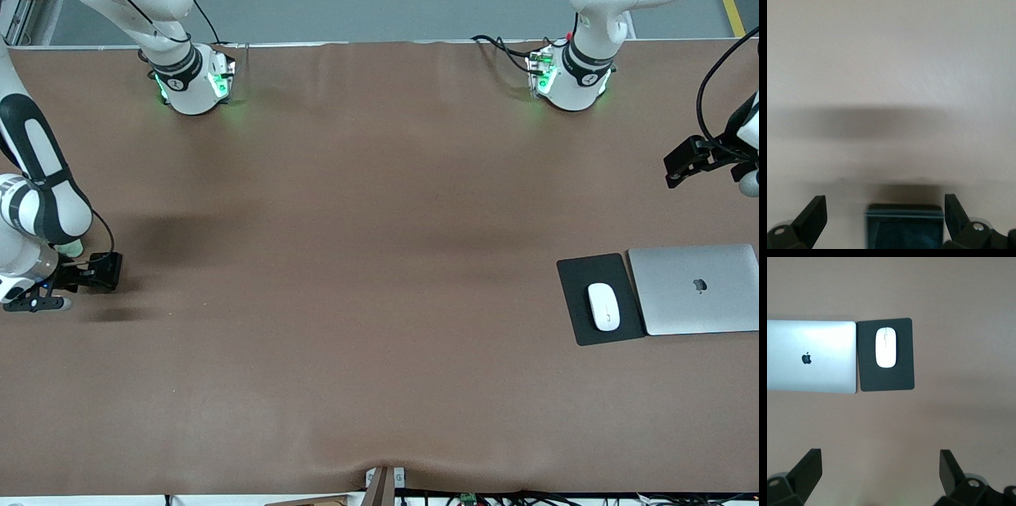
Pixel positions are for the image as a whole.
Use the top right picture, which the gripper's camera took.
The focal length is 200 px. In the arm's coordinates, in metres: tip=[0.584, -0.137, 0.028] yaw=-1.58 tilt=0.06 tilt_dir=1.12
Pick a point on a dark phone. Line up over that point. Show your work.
Dark phone: pixel (905, 231)
Spot straight below the gripper: (889, 184)
Error right in the picture: about 0.014 m
Error up in the picture: about -0.039 m
Picture right, in the arm's axes = (cos(yaw), sin(yaw)) = (cos(-1.58), sin(-1.58)) = (-0.009, -1.000)
Picture up, in the arm's axes = (-sin(yaw), cos(yaw)) = (1.000, -0.009)
Move = error right * picture right + error up * picture up = 0.014 * (-0.009, -1.000) + (-0.039) * (1.000, -0.009) = (-0.039, -0.014) m
New position = tip + move = (0.584, -0.137) + (-0.039, -0.014) = (0.545, -0.151) m
Length of the move = sqrt((-0.039)^2 + (-0.014)^2) = 0.041 m
Lined up already (within 0.02 m)? 0.041 >= 0.02, so no
